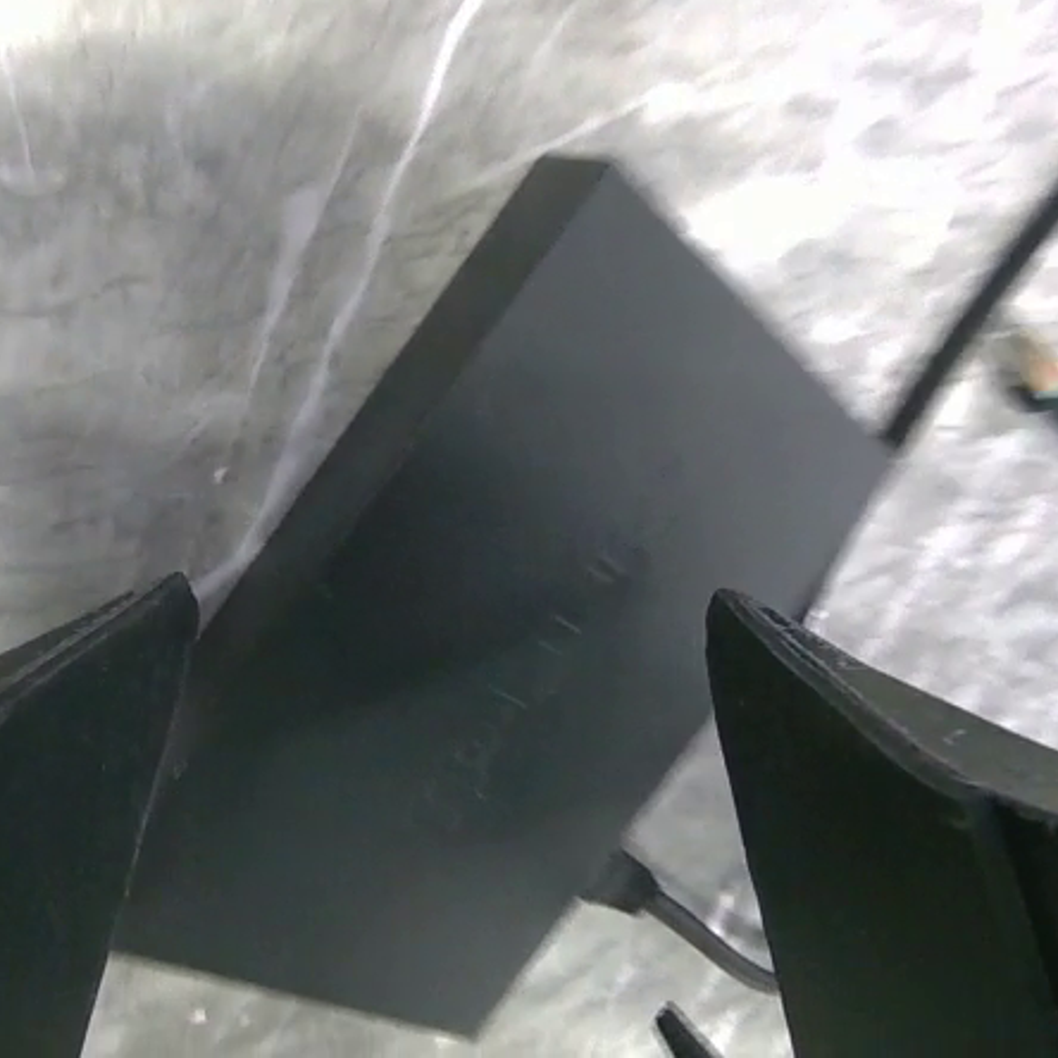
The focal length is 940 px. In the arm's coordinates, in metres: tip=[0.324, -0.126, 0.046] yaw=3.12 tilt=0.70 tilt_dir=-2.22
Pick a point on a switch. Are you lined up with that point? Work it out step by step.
Switch: pixel (511, 606)
Going straight down, the gripper lands at: (418, 575)
Error right in the picture: about 0.018 m
Error up in the picture: about -0.010 m
Picture right, in the arm's axes = (cos(yaw), sin(yaw)) = (cos(3.12), sin(3.12)) = (-1.000, 0.022)
Picture up, in the arm's axes = (-sin(yaw), cos(yaw)) = (-0.022, -1.000)
Move = error right * picture right + error up * picture up = 0.018 * (-1.000, 0.022) + (-0.010) * (-0.022, -1.000) = (-0.018, 0.010) m
New position = tip + move = (0.324, -0.126) + (-0.018, 0.010) = (0.306, -0.116) m
Distance to move = sqrt((-0.018)^2 + 0.010^2) = 0.021 m
Lined up (within 0.02 m)? 0.021 >= 0.02, so no
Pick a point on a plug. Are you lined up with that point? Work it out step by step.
Plug: pixel (642, 887)
Going straight down, the gripper lands at: (418, 575)
Error right in the picture: about 0.061 m
Error up in the picture: about -0.099 m
Picture right, in the arm's axes = (cos(yaw), sin(yaw)) = (cos(3.12), sin(3.12)) = (-1.000, 0.022)
Picture up, in the arm's axes = (-sin(yaw), cos(yaw)) = (-0.022, -1.000)
Move = error right * picture right + error up * picture up = 0.061 * (-1.000, 0.022) + (-0.099) * (-0.022, -1.000) = (-0.059, 0.100) m
New position = tip + move = (0.324, -0.126) + (-0.059, 0.100) = (0.265, -0.026) m
Distance to move = sqrt((-0.059)^2 + 0.100^2) = 0.116 m
Lined up (within 0.02 m)? 0.116 >= 0.02, so no
